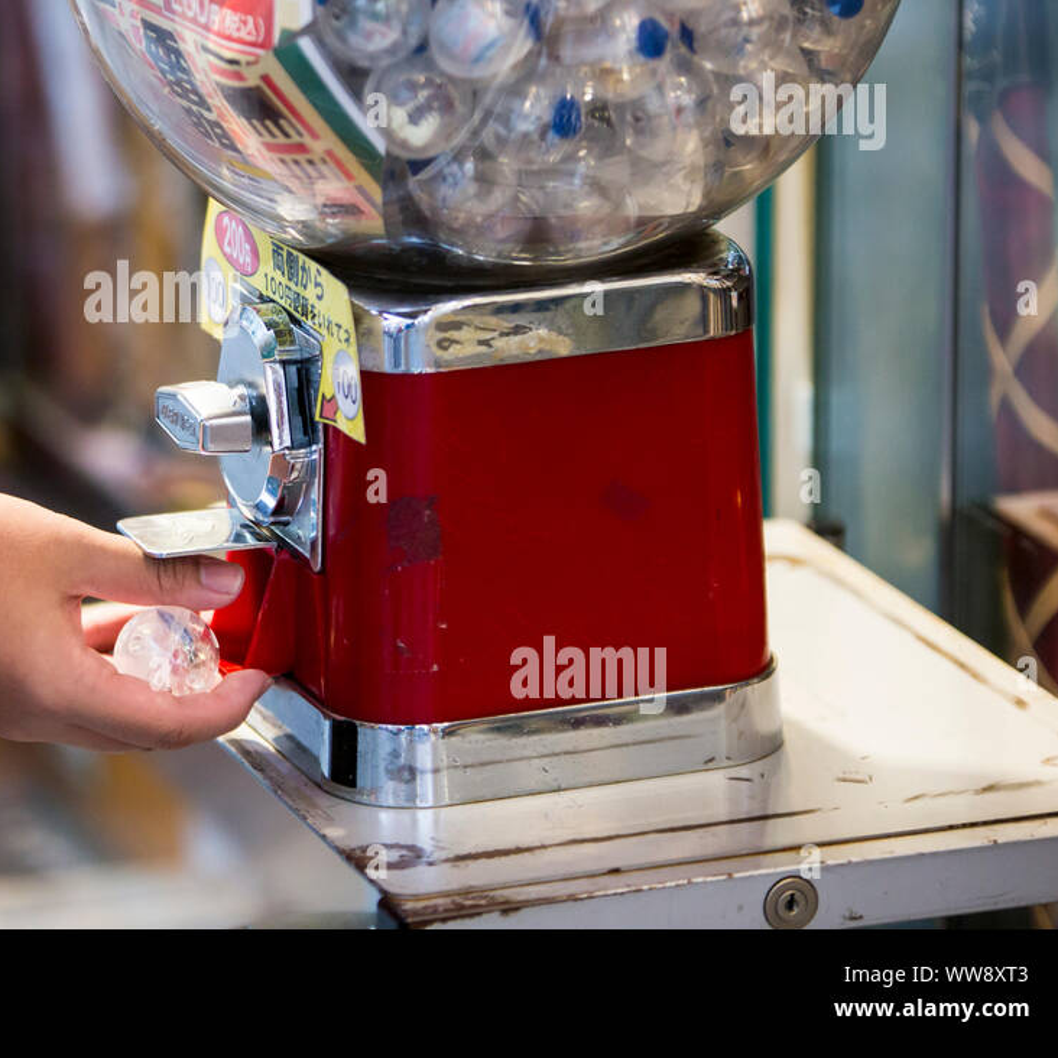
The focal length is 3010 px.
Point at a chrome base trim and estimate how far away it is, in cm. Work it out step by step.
Location: (521, 743)
Edges: (247, 724), (781, 732)
Apparent size = √((781 − 247)² + (732 − 724)²) = 534 px
Real size ≈ 19.4 cm
Depth = focal length × real size ÷ apparent size = 3010 × 19.4 ÷ 534 = 109.4 cm
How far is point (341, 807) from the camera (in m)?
1.09
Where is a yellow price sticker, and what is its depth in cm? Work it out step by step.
Location: (292, 295)
Edges: (207, 201), (363, 440)
Apparent size = √((363 − 207)² + (440 − 201)²) = 285 px
Real size ≈ 10.6 cm
Depth = focal length × real size ÷ apparent size = 3010 × 10.6 ÷ 285 = 112.0 cm
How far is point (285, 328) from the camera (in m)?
1.11
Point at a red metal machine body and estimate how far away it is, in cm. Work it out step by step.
Location: (523, 536)
Edges: (223, 638), (756, 457)
Apparent size = √((756 − 223)² + (638 − 457)²) = 563 px
Real size ≈ 20.4 cm
Depth = focal length × real size ÷ apparent size = 3010 × 20.4 ÷ 563 = 109.1 cm
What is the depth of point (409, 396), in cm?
106.5
